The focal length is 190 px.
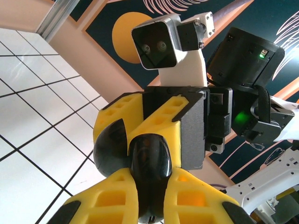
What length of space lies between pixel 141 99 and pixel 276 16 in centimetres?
67.5

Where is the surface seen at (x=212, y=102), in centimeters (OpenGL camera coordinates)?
(5.8, 1.0, -16.8)

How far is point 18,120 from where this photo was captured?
1.109 ft

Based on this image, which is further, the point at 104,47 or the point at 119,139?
the point at 104,47

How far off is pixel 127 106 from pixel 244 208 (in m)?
0.424

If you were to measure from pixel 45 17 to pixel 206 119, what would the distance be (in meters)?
0.727

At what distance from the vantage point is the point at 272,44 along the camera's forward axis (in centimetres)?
19.0

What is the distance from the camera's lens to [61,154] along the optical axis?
360 mm

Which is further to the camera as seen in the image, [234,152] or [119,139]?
[234,152]

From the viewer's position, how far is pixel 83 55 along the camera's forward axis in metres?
0.709

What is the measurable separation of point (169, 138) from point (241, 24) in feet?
2.190

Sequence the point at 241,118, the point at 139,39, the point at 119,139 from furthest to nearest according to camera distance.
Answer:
the point at 241,118
the point at 139,39
the point at 119,139

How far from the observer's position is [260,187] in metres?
0.415

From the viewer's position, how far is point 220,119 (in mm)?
159

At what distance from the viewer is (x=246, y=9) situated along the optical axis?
603 millimetres

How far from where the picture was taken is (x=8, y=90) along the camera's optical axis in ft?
1.208

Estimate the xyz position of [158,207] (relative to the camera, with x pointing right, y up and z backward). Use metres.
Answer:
(0.004, -0.041, -0.081)
